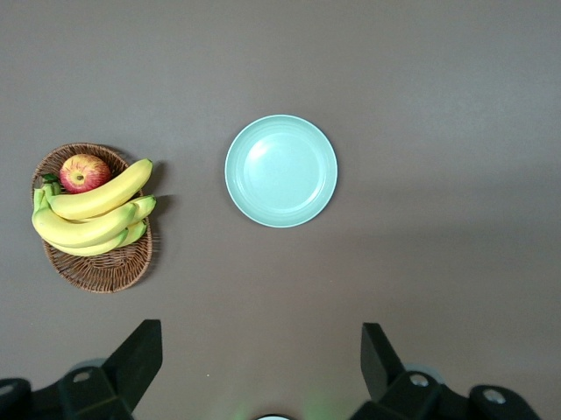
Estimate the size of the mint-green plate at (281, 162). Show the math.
True span ≈ 19.9 cm
Edges: (281, 115), (281, 227)
Span in pixels = 227 − 115 = 112 px
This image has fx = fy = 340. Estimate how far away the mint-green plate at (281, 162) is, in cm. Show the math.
Depth = focal length × true span / span in pixels = 340 × 19.9 / 112 = 60.4 cm
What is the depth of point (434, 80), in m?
0.594
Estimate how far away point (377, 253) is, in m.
0.649
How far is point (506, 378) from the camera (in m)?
0.691
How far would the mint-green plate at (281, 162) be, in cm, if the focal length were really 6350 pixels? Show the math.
Depth = focal length × true span / span in pixels = 6350 × 19.9 / 112 = 1128.3 cm
